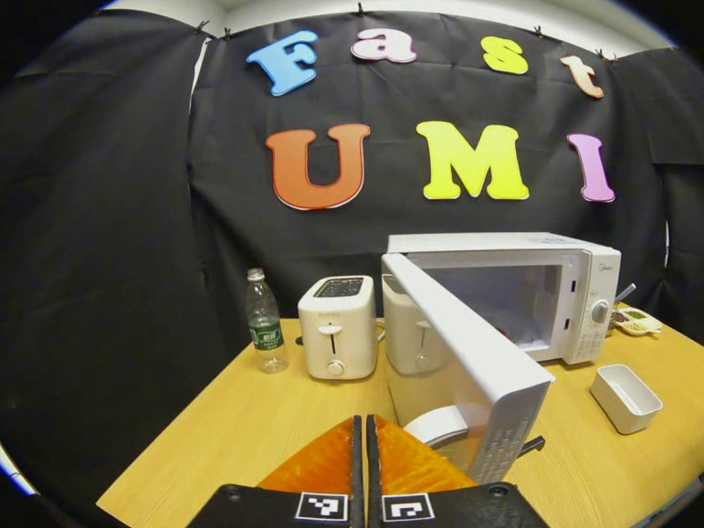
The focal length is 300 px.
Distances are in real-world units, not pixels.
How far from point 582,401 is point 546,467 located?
161mm

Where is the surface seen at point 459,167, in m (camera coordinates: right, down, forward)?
(0.309, -0.328, 0.776)

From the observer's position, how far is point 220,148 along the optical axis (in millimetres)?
768

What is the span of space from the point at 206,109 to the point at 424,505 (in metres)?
1.060

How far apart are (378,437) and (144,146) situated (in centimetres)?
88.1

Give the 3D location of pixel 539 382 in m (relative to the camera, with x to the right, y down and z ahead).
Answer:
(0.074, 0.052, 0.089)

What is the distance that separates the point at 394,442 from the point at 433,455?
2.0 cm

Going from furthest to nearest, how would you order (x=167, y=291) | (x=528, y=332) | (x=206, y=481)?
(x=167, y=291) → (x=528, y=332) → (x=206, y=481)

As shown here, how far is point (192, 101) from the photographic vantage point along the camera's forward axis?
711 millimetres

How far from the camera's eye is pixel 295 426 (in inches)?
13.73

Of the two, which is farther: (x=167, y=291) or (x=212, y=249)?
(x=212, y=249)

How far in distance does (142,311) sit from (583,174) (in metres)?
1.421

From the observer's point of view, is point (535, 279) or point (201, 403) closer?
point (201, 403)

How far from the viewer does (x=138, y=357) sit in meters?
0.580

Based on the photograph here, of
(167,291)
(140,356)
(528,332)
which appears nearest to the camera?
(528,332)

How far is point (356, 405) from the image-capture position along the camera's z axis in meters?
0.396

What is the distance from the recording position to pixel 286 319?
770 millimetres

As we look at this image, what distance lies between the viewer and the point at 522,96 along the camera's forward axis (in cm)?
71.2

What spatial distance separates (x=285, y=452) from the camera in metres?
0.293

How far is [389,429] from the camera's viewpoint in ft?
0.378

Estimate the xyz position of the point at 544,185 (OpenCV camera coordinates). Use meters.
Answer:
(0.602, -0.300, 0.753)

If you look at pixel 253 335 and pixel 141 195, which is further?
pixel 141 195

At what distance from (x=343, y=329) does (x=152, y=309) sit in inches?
22.01
